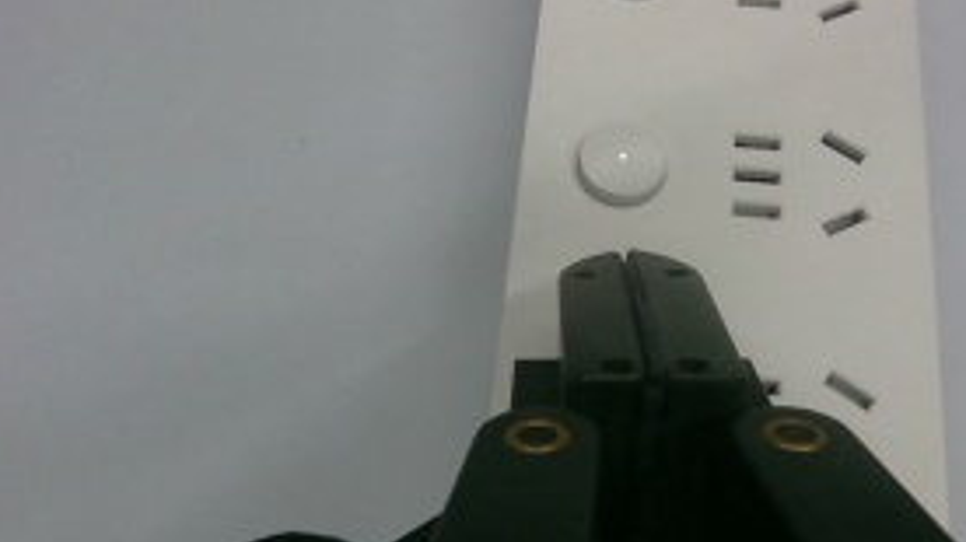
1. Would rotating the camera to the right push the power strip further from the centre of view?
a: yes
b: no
b
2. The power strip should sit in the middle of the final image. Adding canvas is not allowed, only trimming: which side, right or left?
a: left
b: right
a
